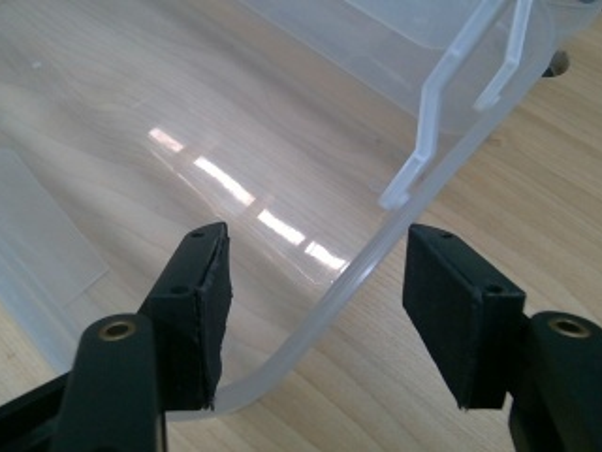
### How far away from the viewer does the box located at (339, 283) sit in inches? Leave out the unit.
7.9

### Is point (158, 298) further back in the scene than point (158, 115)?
No.

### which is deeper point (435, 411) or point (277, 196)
point (277, 196)

